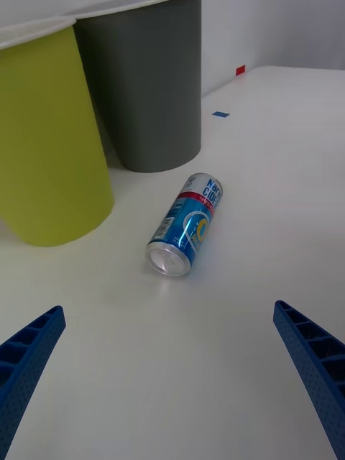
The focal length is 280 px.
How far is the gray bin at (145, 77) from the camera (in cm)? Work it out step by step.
True size ≈ 23.4 cm
Opposite edges: (134, 3), (134, 170)
Apparent size = 170 - 3 = 167 px
Distance = focal length * true size / apparent size = 280 * 23.4 / 167 = 39.2 cm
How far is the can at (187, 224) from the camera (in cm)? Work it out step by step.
True size ≈ 5.0 cm
Opposite edges: (166, 215), (206, 233)
Apparent size = sqrt((206 - 166)^2 + (233 - 215)^2) = 44 px
Distance = focal length * true size / apparent size = 280 * 5.0 / 44 = 31.8 cm
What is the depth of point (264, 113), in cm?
58.6
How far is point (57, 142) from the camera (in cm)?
30.8
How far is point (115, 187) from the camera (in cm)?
47.6
